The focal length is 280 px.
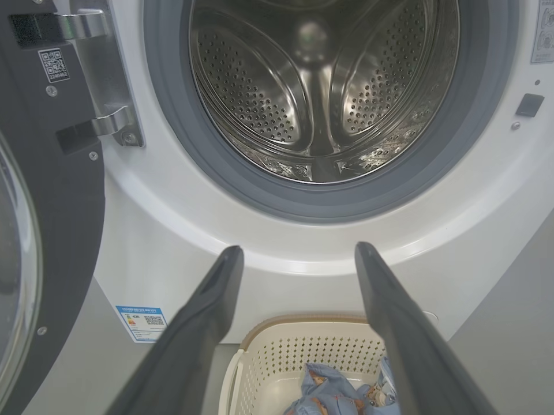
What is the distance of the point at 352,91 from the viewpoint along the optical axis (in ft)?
1.78

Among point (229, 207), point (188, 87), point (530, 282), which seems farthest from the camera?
point (530, 282)

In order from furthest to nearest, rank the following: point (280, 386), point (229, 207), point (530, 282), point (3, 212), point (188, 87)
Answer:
point (530, 282)
point (280, 386)
point (229, 207)
point (188, 87)
point (3, 212)

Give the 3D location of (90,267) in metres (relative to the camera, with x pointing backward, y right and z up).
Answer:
(-0.263, -0.161, -0.053)

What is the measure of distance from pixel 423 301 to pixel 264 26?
0.53 m

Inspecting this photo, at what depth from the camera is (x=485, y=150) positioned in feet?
0.92

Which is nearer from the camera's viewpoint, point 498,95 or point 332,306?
point 498,95

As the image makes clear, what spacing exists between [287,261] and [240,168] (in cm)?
14.5

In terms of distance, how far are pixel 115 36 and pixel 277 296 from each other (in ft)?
1.14

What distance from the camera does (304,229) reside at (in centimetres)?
35.9

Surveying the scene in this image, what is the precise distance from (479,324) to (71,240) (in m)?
0.70

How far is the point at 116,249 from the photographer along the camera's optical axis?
0.36m

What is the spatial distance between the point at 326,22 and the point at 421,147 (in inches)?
12.18

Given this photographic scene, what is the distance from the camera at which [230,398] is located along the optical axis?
352mm

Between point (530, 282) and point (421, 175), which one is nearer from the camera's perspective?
point (421, 175)

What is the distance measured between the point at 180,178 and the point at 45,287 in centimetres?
14.6

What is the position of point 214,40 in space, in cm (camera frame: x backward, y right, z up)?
(-50.9, -11.1, 29.7)

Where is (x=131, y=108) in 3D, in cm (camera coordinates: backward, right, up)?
(-26.4, -12.9, 8.9)

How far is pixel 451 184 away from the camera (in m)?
0.31

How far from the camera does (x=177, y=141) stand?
0.940 feet

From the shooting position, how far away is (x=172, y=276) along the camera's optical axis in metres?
0.39

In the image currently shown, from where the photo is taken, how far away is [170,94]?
256 millimetres
